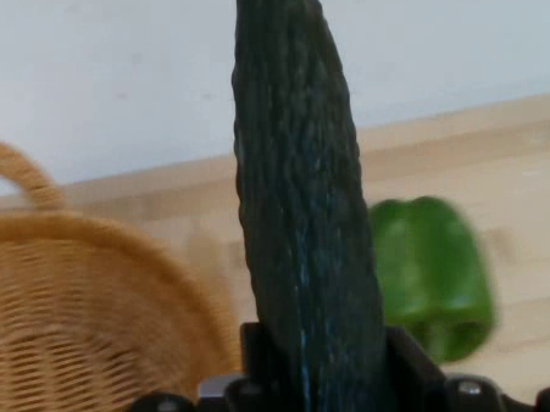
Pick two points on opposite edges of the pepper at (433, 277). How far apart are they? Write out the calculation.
Actual size ≈ 8.9 cm
Opposite edges: (420, 198), (448, 361)
Size in pixels = √((448 − 420)² + (361 − 198)²) = 165 px
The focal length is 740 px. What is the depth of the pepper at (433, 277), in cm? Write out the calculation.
Depth = focal length × actual size / size in pixels = 740 × 8.9 / 165 = 39.9 cm
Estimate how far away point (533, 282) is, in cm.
42.0
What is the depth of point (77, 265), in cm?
42.6
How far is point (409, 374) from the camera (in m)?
0.151
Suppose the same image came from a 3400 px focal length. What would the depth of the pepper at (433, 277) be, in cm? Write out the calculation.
Depth = focal length × actual size / size in pixels = 3400 × 8.9 / 165 = 183.4 cm
